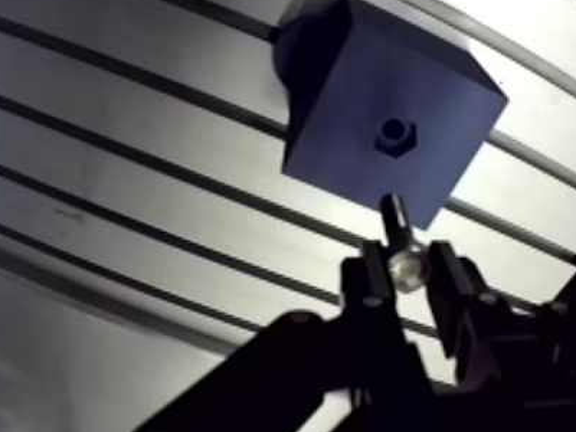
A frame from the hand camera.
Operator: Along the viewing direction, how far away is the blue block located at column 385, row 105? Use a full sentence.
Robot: The camera sees the blue block located at column 385, row 105 at a depth of 222 millimetres.
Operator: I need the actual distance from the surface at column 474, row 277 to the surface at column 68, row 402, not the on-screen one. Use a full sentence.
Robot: The real-world distance between the surface at column 474, row 277 and the surface at column 68, row 402 is approximately 413 millimetres.
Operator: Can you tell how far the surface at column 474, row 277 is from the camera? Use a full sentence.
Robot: The surface at column 474, row 277 sits 153 millimetres from the camera.
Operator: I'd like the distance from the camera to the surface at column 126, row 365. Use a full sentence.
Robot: The camera is separated from the surface at column 126, row 365 by 412 millimetres.
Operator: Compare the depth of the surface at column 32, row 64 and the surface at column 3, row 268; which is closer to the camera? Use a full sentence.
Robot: Checking the surface at column 32, row 64 against the surface at column 3, row 268, the one with less depth is the surface at column 32, row 64.
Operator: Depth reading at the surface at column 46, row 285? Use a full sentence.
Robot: The camera's distance to the surface at column 46, row 285 comes out to 375 millimetres.
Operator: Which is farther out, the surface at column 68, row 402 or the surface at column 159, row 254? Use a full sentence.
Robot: When the surface at column 68, row 402 and the surface at column 159, row 254 are compared by camera distance, the farther is the surface at column 68, row 402.
